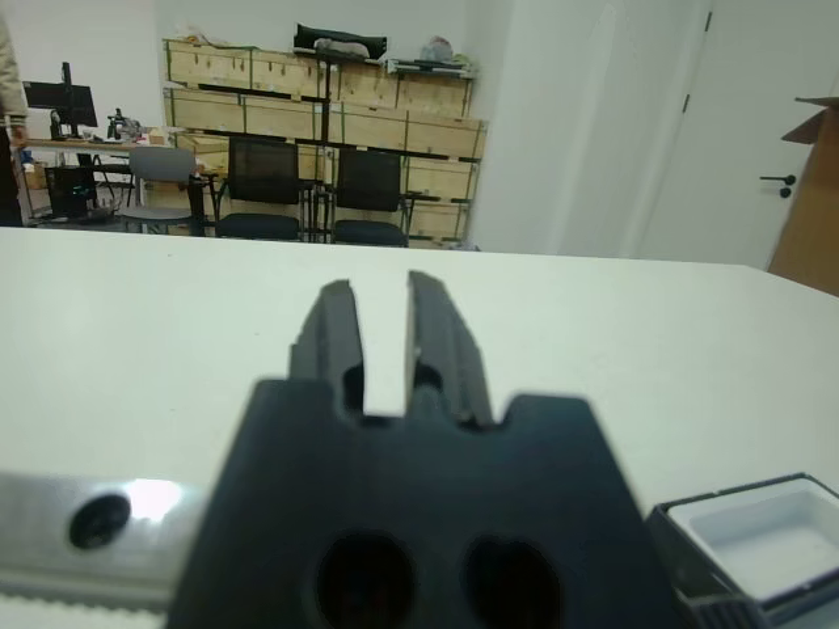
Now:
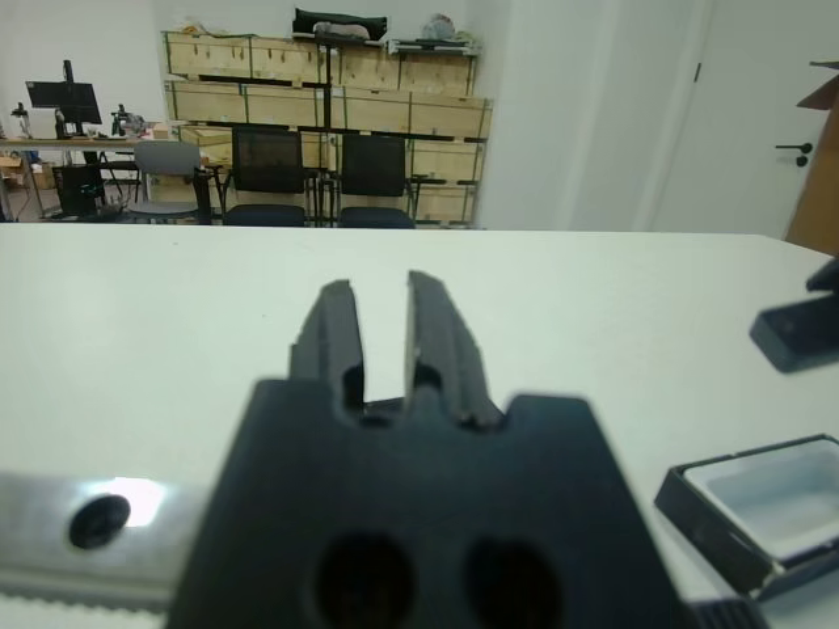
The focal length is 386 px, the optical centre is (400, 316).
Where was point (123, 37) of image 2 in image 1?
[124, 42]
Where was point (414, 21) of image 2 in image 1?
[414, 42]
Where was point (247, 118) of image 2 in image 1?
[244, 128]
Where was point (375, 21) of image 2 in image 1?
[375, 40]
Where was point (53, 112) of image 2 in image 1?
[48, 112]
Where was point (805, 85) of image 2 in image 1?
[790, 121]
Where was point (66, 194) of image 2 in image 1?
[57, 195]
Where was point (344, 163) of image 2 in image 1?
[339, 176]
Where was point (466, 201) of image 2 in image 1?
[458, 218]
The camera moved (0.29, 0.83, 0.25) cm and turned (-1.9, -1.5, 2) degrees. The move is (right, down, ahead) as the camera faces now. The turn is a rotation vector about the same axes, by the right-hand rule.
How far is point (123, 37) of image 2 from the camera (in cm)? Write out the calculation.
Same point in image 1: (124, 42)
Lens distortion: too large to triangulate
Depth by eye ≈ 288.7 cm
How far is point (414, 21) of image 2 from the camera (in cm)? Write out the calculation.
Same point in image 1: (414, 42)
Lens distortion: small
Corrected for the turn = (414, 42) rotated by (1.9, 1.5, -2) degrees = (415, 21)
Disparity in x = 415 - 414 = 1 px, too small to triangulate
Depth by eye ≈ 303.3 cm
